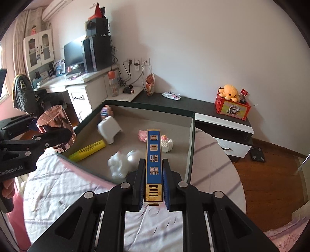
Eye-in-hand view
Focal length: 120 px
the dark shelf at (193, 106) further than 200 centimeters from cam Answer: no
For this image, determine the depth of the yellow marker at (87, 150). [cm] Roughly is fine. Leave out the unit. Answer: 26
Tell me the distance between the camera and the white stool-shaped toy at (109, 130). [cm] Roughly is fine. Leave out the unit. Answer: 28
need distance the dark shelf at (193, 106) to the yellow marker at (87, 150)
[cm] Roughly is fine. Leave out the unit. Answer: 100
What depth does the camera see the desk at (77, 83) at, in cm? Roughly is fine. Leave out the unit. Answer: 83
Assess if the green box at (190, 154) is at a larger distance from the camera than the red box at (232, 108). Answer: no
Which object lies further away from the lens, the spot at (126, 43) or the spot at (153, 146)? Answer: spot at (126, 43)
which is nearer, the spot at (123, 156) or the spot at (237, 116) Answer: spot at (123, 156)
